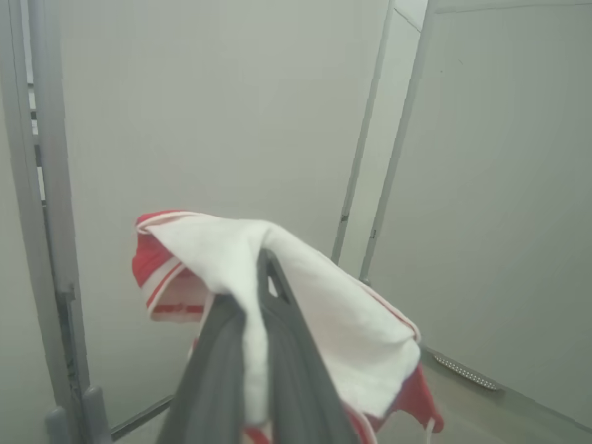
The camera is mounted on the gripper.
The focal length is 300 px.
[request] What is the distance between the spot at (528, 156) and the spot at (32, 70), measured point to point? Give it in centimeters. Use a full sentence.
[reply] The estimated distance from the spot at (32, 70) to the spot at (528, 156) is 111.5 cm.
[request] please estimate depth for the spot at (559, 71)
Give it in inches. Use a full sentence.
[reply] In this image, the depth of the spot at (559, 71) is roughly 32.2 in.
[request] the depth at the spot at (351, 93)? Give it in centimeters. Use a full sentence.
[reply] The distance between the lens and the spot at (351, 93) is 91.5 cm.
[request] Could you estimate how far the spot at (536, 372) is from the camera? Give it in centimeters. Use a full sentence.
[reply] From the lens, the spot at (536, 372) is about 96.4 cm away.
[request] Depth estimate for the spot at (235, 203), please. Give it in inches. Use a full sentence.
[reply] The depth of the spot at (235, 203) is 27.5 in.
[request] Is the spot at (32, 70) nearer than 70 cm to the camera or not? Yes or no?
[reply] yes
